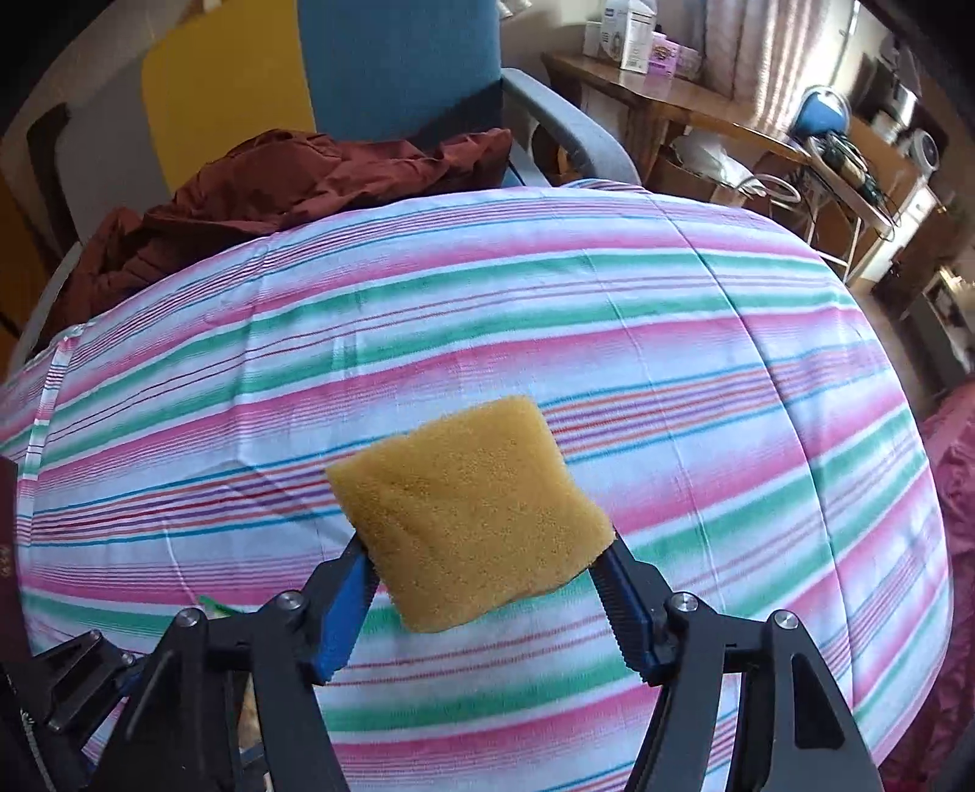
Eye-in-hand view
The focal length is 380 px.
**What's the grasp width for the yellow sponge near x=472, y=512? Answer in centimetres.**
Around 5.8 centimetres.

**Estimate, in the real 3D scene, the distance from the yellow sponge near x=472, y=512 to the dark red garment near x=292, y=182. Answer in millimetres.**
Around 410 millimetres.

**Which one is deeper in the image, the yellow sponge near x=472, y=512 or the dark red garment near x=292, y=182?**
The dark red garment.

